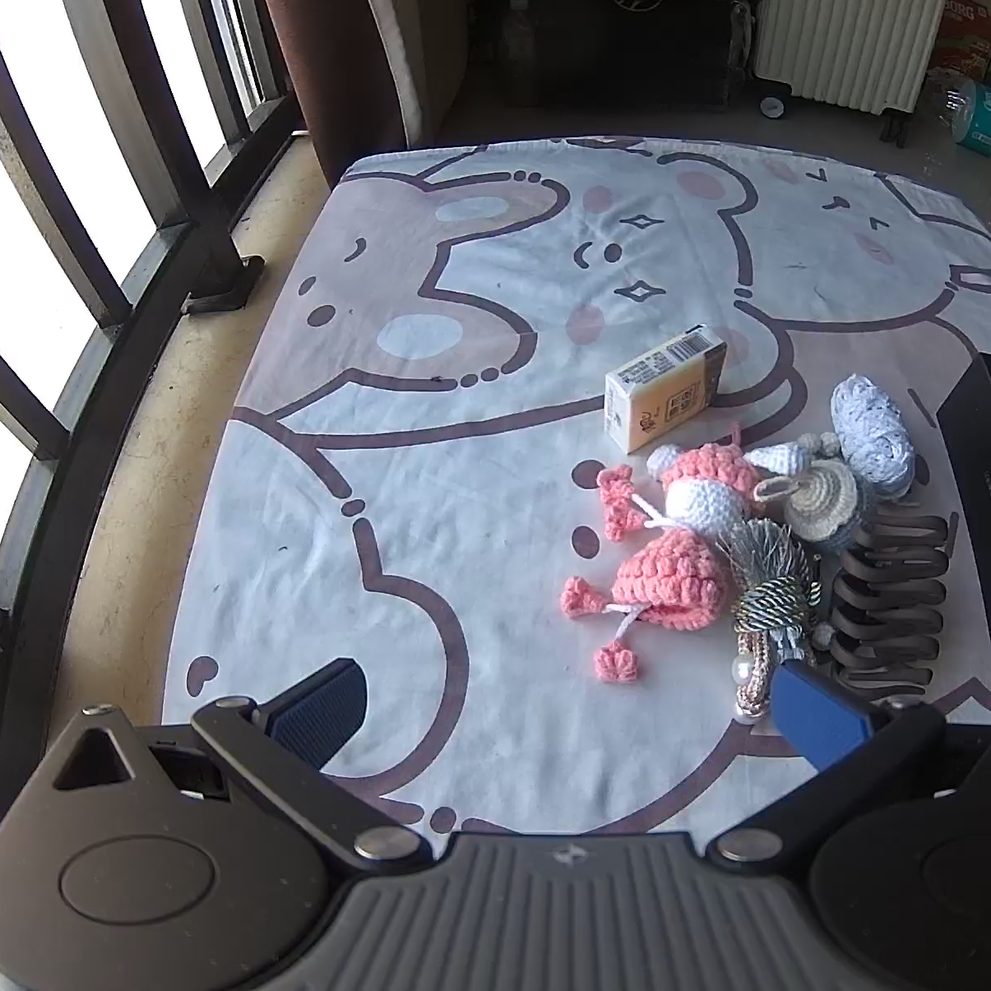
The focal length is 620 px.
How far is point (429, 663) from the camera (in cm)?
30.9
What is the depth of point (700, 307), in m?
0.425
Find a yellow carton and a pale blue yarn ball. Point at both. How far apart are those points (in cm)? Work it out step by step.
Yellow carton: at (663, 387), depth ≈ 32.9 cm
Pale blue yarn ball: at (875, 432), depth ≈ 33.0 cm
Gap in the image plane ≈ 13.2 cm
Depth gap = 33.0 − 32.9 = 0.1 cm
Distance = √(gap in the image plane² + depth gap²) = √(13.2² + 0.1²) = 13.2 cm
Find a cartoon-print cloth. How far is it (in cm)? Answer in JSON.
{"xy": [488, 334], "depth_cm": 41.4}
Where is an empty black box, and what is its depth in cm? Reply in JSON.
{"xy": [982, 465], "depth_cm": 32.4}
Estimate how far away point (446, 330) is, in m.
0.419
